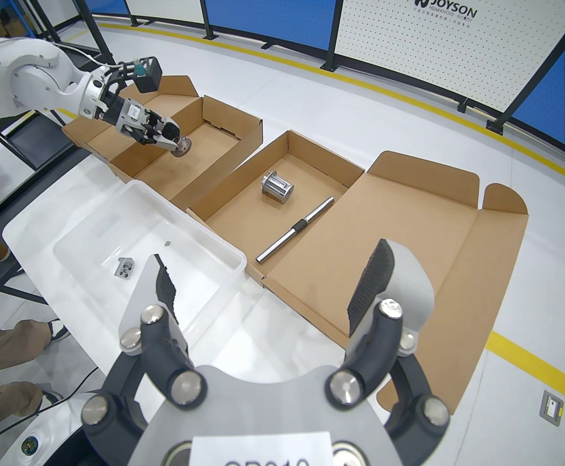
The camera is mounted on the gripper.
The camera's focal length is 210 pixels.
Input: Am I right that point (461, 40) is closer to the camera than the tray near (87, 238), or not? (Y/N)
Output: N
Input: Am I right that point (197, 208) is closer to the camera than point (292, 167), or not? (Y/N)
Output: Y
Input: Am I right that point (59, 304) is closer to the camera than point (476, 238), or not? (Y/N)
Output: N
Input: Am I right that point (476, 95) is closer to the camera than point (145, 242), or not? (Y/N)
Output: N
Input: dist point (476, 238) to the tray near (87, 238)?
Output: 27.1 inches
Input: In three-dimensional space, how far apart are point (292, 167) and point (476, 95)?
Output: 54.8 inches
